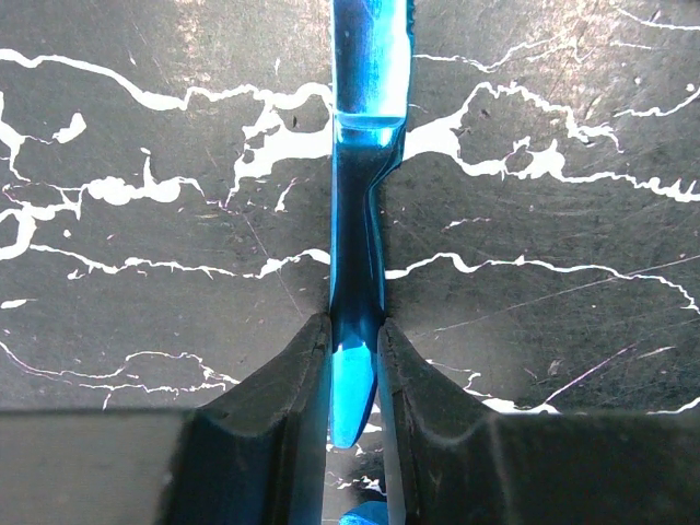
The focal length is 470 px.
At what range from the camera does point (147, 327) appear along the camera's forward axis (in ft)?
0.53

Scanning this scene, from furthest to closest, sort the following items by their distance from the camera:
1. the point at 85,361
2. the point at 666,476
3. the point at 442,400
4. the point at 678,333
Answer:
the point at 85,361 > the point at 678,333 > the point at 442,400 > the point at 666,476

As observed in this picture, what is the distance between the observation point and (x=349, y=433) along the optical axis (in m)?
0.17

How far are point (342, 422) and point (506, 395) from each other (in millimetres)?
57

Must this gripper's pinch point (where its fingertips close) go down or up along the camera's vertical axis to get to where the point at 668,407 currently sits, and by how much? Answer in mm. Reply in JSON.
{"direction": "down", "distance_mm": 29}

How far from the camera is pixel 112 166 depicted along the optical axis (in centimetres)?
13.9

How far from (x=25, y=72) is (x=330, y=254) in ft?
0.32

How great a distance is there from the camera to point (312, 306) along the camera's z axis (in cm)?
15.1

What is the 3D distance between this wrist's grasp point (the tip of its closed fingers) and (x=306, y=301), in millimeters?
16

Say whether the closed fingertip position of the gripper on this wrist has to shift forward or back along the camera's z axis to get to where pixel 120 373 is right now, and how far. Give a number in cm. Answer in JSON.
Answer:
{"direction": "forward", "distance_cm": 2.2}

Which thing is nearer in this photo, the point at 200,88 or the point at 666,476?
the point at 666,476

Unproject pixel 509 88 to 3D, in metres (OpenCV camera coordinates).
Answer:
(0.040, -0.044, 0.119)

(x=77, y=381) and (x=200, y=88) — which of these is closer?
(x=200, y=88)

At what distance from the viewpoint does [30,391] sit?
18.0 centimetres

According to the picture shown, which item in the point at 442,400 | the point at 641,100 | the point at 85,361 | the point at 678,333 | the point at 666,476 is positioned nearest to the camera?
the point at 666,476

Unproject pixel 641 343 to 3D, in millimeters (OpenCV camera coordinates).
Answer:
(91, 26, 144)

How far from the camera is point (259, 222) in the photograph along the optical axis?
0.14 metres

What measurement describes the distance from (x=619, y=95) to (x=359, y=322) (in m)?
0.09

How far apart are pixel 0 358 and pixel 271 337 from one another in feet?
0.34

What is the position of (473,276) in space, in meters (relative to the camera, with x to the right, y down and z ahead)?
(0.037, 0.004, 0.141)

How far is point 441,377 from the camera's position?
9.4cm

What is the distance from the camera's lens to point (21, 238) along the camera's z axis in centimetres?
15.2

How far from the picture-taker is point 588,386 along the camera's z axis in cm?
15.3

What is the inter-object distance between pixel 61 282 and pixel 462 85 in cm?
14.0

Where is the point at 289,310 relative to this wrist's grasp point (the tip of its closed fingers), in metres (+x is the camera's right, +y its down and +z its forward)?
(-0.021, -0.004, 0.004)

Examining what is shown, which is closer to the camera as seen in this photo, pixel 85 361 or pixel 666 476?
pixel 666 476

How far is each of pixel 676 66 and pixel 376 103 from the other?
2.89 inches
